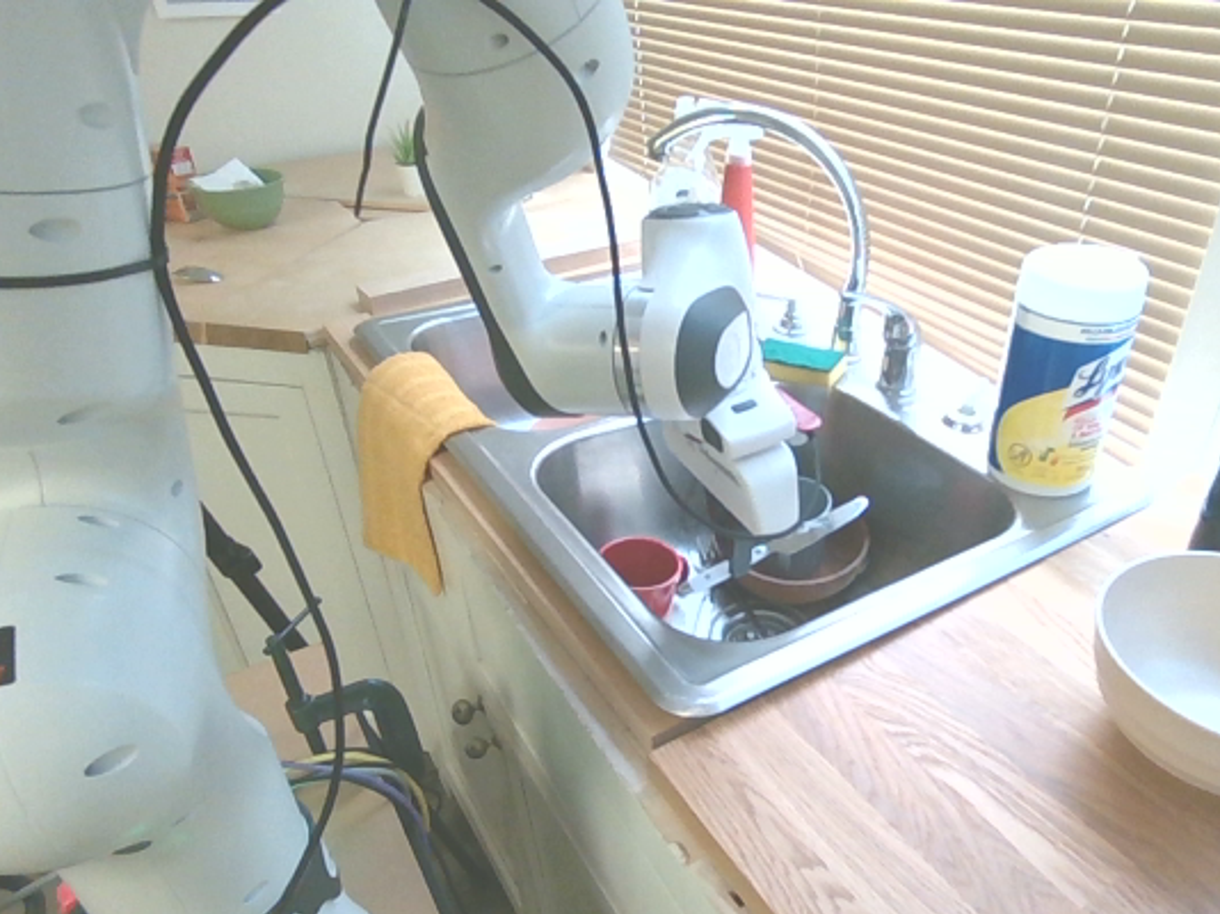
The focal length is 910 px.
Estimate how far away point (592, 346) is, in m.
0.627
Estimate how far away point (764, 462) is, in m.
0.718
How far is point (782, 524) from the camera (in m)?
0.742
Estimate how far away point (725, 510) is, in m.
0.825
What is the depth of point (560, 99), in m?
0.445
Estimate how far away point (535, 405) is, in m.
0.683
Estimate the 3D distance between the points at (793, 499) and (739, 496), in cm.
5.0
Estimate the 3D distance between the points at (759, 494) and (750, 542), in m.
0.137
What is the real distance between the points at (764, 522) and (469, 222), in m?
0.316
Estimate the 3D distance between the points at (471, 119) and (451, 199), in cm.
9.0
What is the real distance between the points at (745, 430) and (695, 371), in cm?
10.1
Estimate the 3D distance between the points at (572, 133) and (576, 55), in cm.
3.8
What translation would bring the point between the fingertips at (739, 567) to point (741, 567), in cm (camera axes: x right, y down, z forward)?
0.2, 0.0, -1.5
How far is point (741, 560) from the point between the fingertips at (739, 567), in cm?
2.3
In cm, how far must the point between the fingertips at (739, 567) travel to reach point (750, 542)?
4.2
